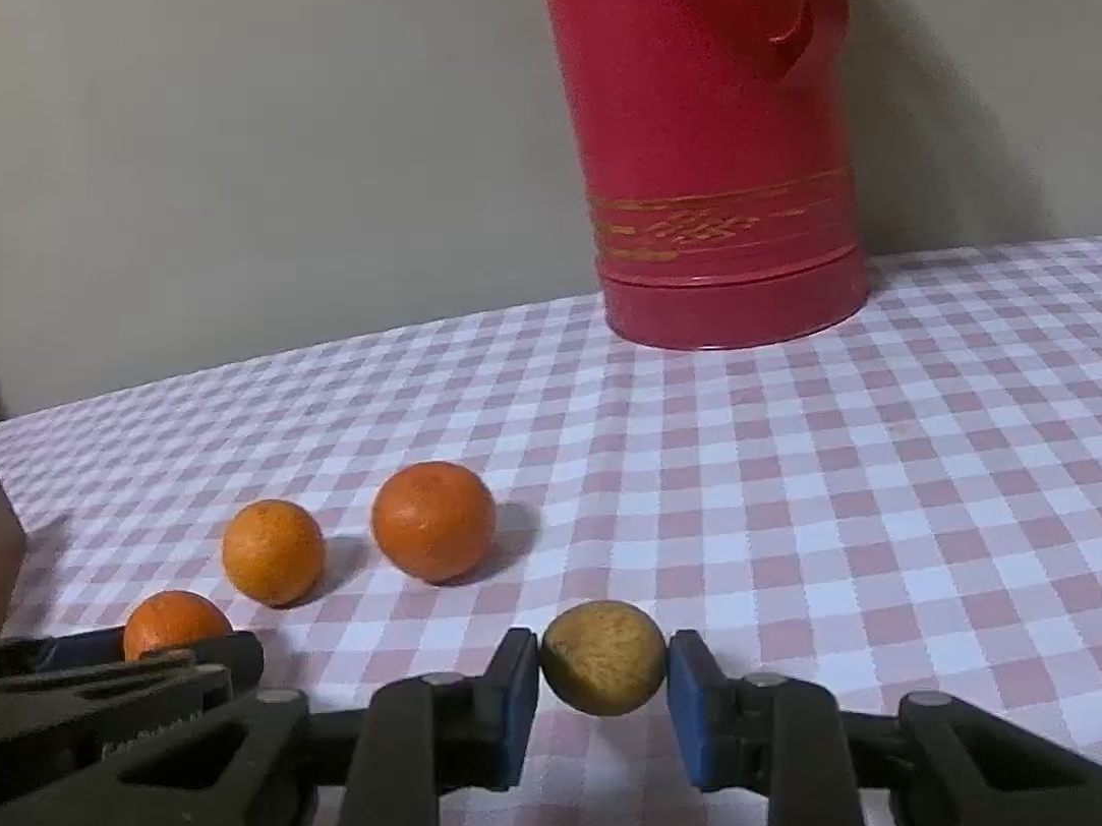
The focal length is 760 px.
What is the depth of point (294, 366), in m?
0.493
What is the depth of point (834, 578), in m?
0.218
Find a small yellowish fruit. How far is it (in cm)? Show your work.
Position in the image: (604, 657)
Edges: (603, 600), (603, 717)
Size in the image = 717 - 600 = 117 px
Actual size ≈ 2.3 cm
Distance from the camera = focal length × actual size / size in the image = 760 × 2.3 / 117 = 14.9 cm
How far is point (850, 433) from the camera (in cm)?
28.6
